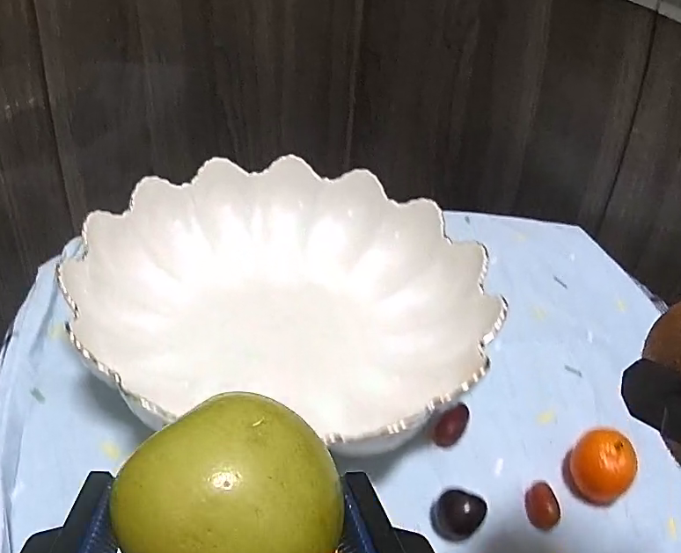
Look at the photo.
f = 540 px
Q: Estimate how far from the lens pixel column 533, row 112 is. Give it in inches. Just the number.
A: 23.1
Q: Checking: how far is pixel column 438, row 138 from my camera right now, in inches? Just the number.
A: 27.4
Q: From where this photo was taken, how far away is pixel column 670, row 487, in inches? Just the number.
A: 12.0
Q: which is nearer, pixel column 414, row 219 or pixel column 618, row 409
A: pixel column 618, row 409
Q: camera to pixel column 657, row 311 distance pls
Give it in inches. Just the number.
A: 17.8
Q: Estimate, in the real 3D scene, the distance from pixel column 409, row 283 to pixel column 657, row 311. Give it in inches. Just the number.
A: 10.1
